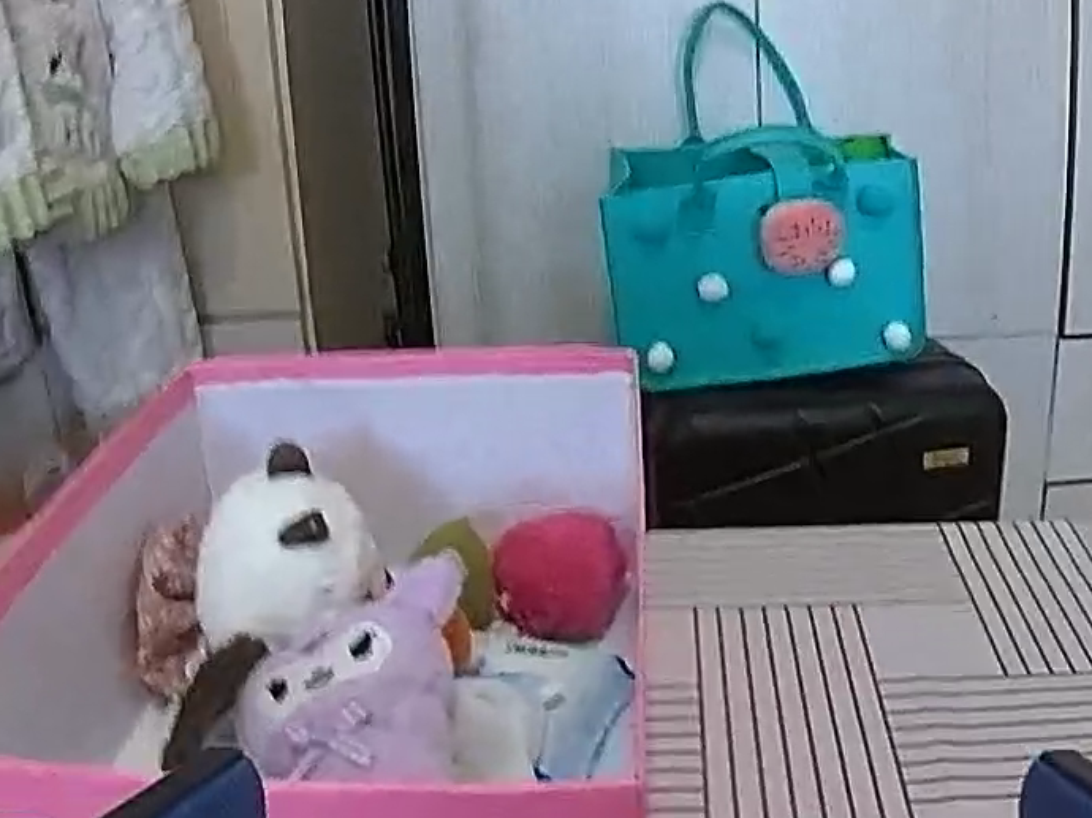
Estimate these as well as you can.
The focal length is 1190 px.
width of the teal bag?
291 millimeters

What's the depth of the purple plush in this frame?
352 millimeters

How far does the camera sit from the red knitted ball?
489 millimeters

